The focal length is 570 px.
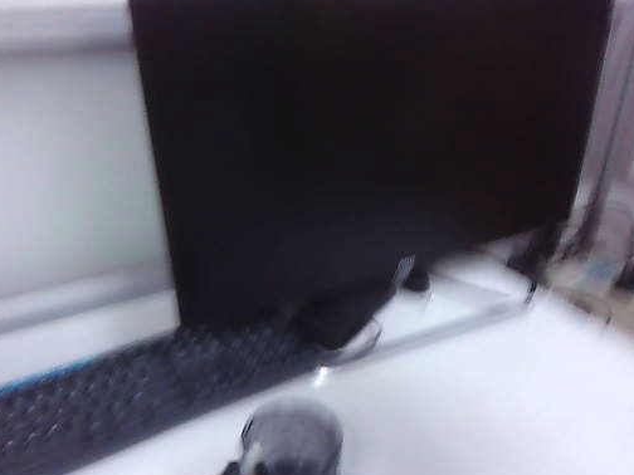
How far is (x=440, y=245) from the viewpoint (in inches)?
27.54

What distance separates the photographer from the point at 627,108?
0.887 metres

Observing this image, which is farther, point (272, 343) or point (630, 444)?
point (272, 343)

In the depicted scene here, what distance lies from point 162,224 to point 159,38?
161 mm

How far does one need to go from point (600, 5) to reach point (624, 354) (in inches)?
15.50

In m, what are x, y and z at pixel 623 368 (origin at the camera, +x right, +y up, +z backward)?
(0.341, -0.147, -0.643)

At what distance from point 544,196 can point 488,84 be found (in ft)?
0.657

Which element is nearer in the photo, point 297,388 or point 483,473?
point 483,473

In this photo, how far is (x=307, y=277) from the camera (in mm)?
623

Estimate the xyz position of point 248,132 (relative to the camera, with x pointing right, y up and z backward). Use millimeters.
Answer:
(-62, 94, -514)

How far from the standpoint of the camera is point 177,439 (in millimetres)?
549

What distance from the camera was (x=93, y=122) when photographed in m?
0.550

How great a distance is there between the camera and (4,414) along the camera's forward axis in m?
0.546

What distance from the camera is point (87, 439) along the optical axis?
51.8 centimetres

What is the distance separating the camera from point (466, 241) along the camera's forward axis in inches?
28.22

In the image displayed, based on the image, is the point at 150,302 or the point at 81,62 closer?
the point at 81,62

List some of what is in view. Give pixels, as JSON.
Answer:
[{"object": "cup", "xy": [313, 459]}]

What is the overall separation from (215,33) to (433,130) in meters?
0.258
